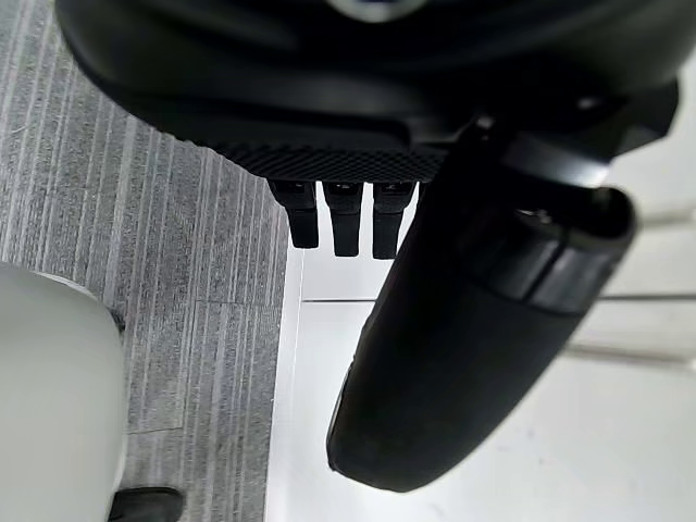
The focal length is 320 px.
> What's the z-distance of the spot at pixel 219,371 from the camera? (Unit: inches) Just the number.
22.9
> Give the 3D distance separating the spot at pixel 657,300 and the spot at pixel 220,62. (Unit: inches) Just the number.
8.2
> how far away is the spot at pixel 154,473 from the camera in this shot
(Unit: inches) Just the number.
20.6
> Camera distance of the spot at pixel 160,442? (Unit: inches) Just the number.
20.8
